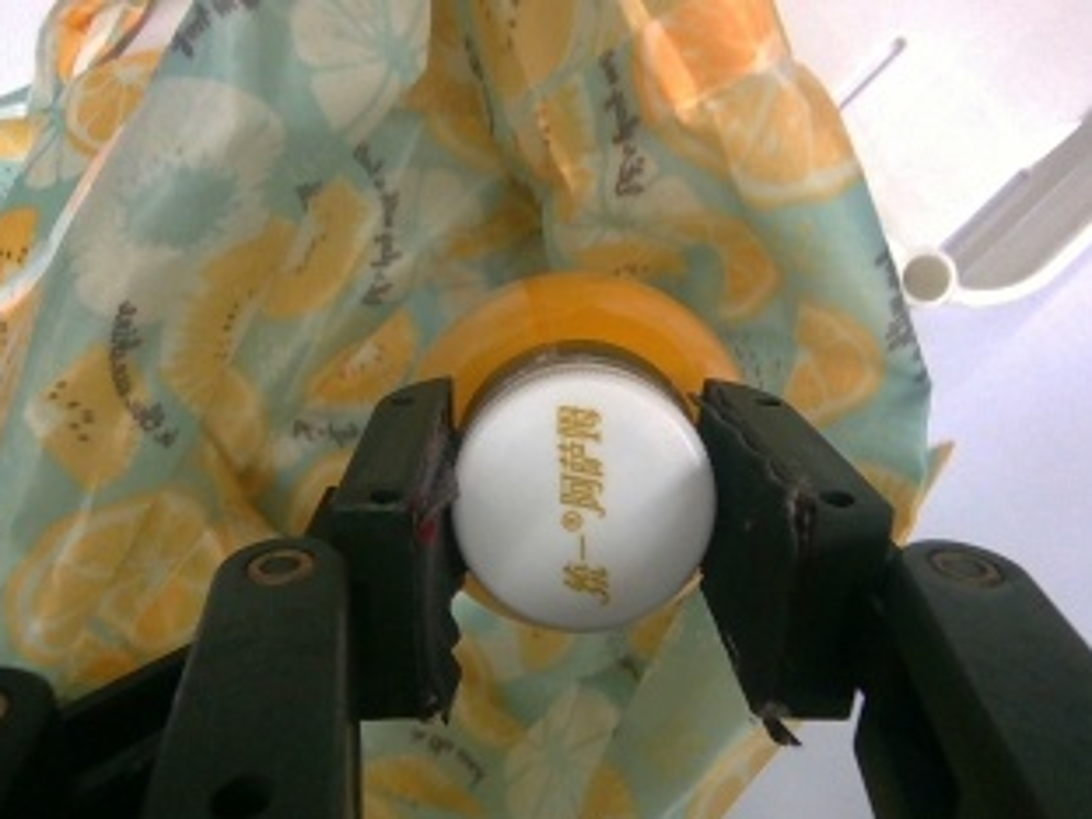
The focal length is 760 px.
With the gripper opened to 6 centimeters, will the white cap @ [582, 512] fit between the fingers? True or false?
true
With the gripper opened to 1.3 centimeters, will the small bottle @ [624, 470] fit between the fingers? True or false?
false
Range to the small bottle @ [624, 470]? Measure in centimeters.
Maybe 9.0 centimeters.
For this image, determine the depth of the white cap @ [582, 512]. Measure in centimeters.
Roughly 9.1 centimeters.
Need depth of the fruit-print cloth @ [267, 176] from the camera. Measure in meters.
Depth: 0.143 meters.
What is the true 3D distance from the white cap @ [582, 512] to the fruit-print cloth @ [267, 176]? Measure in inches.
My estimate is 3.7 inches.
